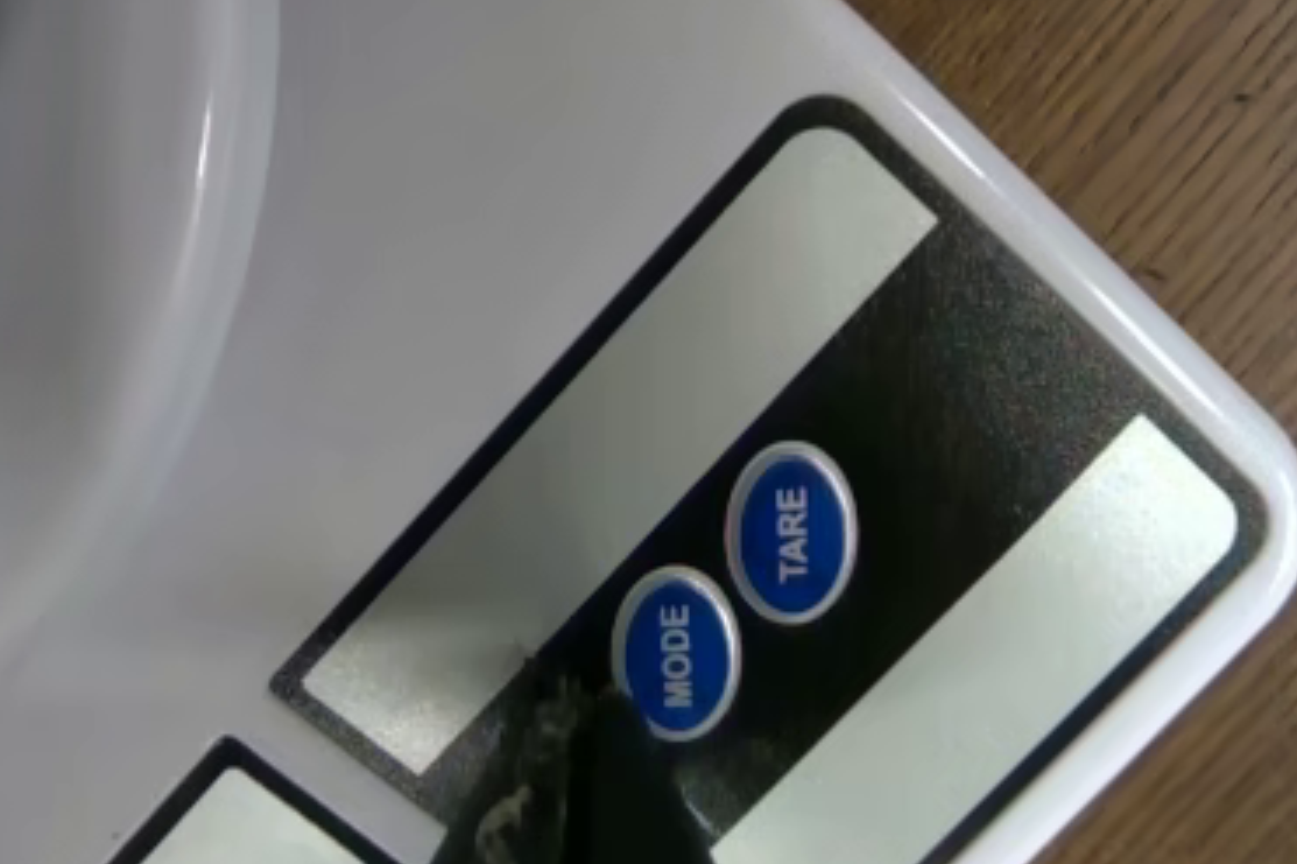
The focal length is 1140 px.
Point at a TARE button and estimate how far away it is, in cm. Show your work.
Pixel: (788, 543)
Edges: (791, 442), (791, 624)
Span in the image = 624 - 442 = 182 px
Physical span ≈ 1.6 cm
Depth = focal length × physical span / span in the image = 1140 × 1.6 / 182 = 10.0 cm
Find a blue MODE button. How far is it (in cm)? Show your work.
Pixel: (672, 624)
Edges: (676, 568), (676, 739)
Span in the image = 739 - 568 = 171 px
Physical span ≈ 1.5 cm
Depth = focal length × physical span / span in the image = 1140 × 1.5 / 171 = 10.0 cm
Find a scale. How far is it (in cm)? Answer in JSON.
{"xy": [463, 239], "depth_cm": 9.3}
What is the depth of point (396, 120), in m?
0.092
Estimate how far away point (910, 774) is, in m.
0.100
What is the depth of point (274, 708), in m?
0.098
